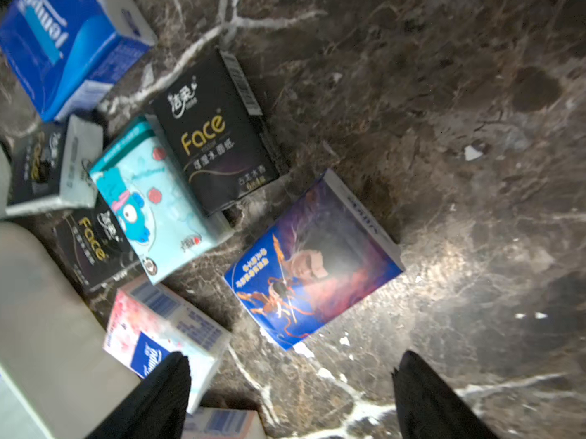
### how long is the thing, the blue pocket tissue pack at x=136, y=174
roughly 72 mm

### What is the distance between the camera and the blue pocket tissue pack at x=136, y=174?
roughly 149 mm

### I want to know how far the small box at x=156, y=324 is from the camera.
roughly 170 mm

